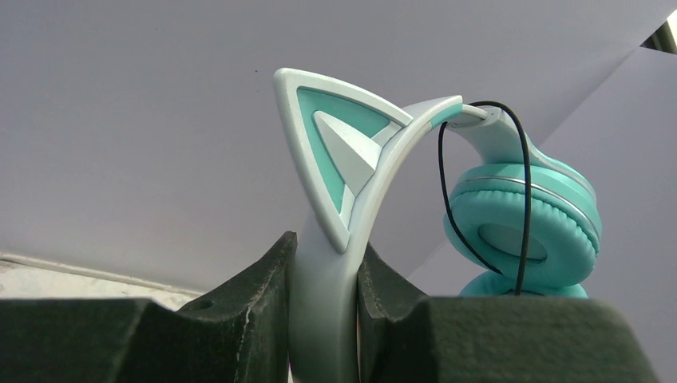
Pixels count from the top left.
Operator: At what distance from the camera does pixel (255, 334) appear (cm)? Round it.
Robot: approx. 7 cm
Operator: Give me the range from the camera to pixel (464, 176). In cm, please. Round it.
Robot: approx. 20 cm
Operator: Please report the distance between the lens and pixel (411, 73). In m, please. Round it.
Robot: approx. 0.58 m
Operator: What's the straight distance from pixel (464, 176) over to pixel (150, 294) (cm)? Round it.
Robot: approx. 70 cm
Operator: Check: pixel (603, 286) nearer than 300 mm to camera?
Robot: nope
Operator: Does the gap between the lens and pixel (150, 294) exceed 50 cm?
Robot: yep
